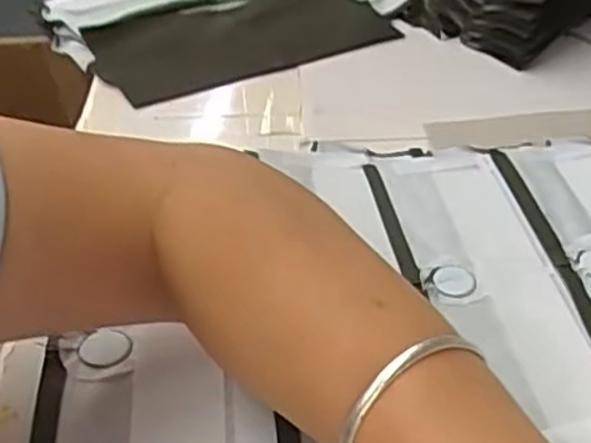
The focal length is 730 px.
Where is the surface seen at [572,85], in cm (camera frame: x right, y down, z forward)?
(23.0, -11.4, 59.6)

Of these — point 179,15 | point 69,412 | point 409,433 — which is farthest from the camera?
point 179,15

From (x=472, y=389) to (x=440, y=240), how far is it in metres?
0.167

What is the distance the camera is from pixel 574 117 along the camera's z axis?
0.477 m

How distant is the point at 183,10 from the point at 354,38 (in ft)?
0.453

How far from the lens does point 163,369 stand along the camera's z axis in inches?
12.88

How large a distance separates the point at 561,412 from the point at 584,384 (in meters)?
0.018

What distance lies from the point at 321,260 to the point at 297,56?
0.367m

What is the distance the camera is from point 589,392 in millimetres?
290

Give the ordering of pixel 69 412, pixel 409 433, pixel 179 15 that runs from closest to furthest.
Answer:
pixel 409 433 → pixel 69 412 → pixel 179 15

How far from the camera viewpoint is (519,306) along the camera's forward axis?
0.341 meters

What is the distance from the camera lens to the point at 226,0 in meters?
0.666

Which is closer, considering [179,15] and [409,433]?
[409,433]

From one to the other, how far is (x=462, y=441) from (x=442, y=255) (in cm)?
17.3

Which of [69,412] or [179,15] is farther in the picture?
[179,15]

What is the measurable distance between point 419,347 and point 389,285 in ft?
0.094

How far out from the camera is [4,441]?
1.005ft

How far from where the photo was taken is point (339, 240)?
0.271 metres

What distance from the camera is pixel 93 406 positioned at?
317mm

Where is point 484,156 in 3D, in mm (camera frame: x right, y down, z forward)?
(115, -40, 441)

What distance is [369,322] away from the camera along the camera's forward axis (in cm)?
23.7

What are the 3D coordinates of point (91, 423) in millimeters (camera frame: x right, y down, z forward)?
(-81, 83, 310)
